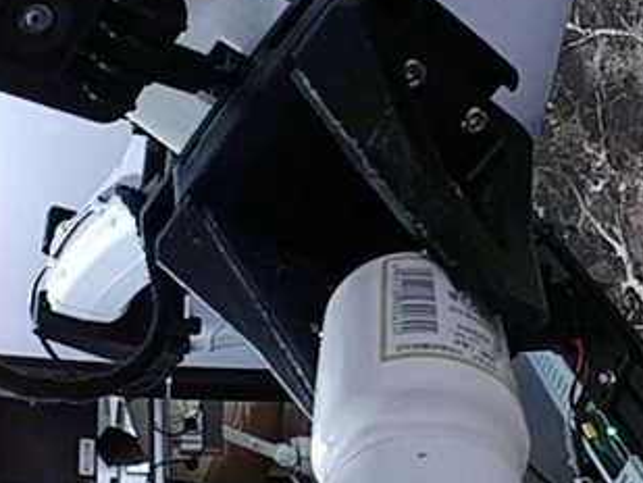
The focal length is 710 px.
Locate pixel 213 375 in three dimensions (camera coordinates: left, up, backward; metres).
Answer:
(0.132, -0.162, -0.848)

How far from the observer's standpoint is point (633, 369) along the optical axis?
526 mm

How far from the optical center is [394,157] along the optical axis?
0.134 metres

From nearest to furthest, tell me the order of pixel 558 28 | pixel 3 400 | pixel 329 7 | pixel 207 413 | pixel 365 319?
pixel 365 319 < pixel 329 7 < pixel 558 28 < pixel 3 400 < pixel 207 413

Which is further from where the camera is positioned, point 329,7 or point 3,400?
point 3,400

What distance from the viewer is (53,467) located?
930 mm

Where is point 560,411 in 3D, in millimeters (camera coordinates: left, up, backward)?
(-220, -163, -632)

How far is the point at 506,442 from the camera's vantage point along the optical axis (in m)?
0.095

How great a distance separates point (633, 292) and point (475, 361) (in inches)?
19.15

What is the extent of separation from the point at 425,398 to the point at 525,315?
32 mm

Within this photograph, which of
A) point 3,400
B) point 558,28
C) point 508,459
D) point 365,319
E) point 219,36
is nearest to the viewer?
point 508,459

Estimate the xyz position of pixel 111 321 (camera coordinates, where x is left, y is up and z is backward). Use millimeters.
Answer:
(144, -56, -475)

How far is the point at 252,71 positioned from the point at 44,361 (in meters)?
0.742

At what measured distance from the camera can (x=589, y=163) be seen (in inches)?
23.88

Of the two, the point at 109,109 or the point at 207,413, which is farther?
the point at 207,413

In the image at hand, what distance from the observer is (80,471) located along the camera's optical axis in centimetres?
94.1

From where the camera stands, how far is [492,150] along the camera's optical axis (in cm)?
16.8

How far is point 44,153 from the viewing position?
0.699 m

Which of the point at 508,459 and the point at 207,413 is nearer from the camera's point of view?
the point at 508,459

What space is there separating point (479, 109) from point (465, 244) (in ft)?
0.195

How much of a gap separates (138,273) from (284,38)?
26.8 centimetres

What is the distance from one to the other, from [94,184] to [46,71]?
24.02 inches

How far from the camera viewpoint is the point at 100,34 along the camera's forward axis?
14.0 cm
